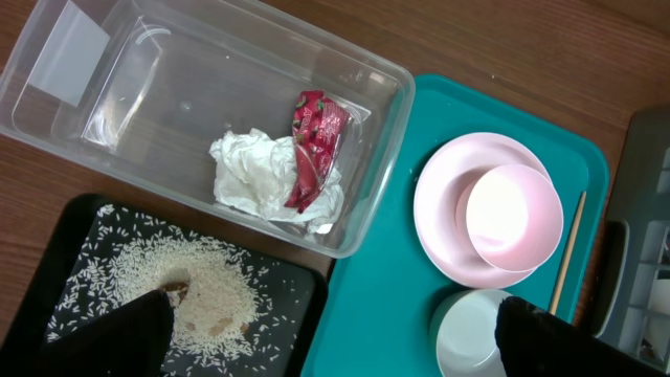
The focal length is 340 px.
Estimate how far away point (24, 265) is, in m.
0.346
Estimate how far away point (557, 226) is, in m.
0.395
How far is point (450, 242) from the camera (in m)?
0.406
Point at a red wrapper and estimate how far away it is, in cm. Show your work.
Location: (319, 116)
Edges: (291, 207), (327, 98)
Apparent size = sqrt((327 - 291)^2 + (207 - 98)^2) = 115 px
Real size: about 12.1 cm
Depth = focal length * real size / apparent size = 340 * 12.1 / 115 = 35.8 cm
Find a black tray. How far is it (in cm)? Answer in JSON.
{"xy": [80, 223], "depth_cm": 35.3}
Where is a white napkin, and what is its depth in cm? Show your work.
Location: (257, 174)
Edges: (263, 219), (288, 136)
Apparent size = sqrt((288 - 263)^2 + (219 - 136)^2) = 87 px
Real size: about 9.0 cm
Depth = focal length * real size / apparent size = 340 * 9.0 / 87 = 35.2 cm
